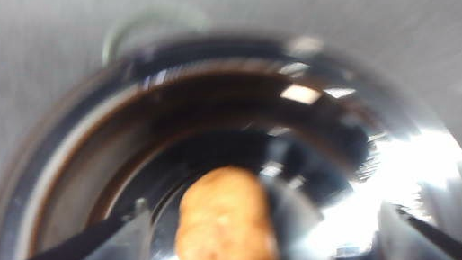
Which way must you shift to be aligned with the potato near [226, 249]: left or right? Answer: left
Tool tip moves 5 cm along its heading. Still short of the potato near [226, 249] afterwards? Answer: Yes.
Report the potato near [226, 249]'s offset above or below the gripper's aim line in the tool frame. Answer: Down: 6.6 cm.
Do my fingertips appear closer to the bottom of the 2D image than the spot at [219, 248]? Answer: No.
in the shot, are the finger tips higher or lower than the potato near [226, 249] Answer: Higher.
